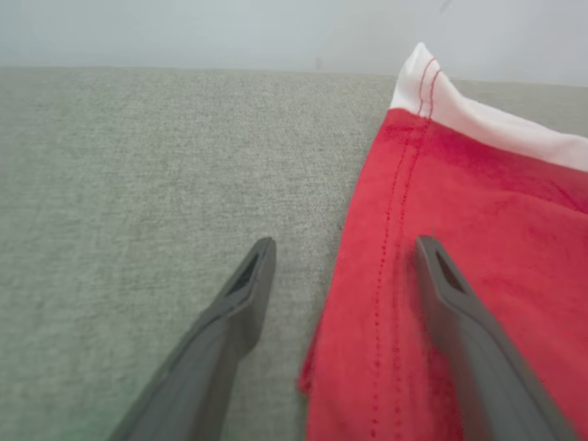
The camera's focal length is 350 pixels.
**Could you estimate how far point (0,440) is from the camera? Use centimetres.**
7.4 centimetres

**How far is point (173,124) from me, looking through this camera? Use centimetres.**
14.5 centimetres

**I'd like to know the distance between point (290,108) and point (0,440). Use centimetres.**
14.2 centimetres

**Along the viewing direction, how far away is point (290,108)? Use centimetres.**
15.9 centimetres

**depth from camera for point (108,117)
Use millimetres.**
144 millimetres

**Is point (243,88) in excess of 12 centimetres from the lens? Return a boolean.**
True

